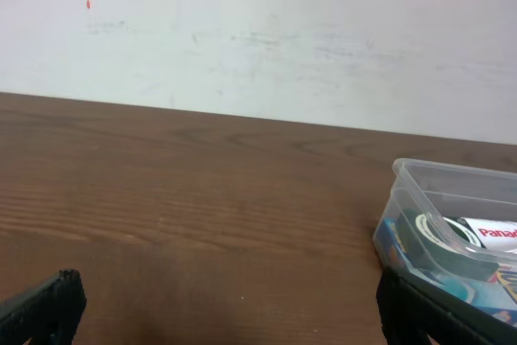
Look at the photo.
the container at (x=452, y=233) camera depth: 24 centimeters
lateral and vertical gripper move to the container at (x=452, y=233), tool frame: 18 centimeters right; 7 centimeters down
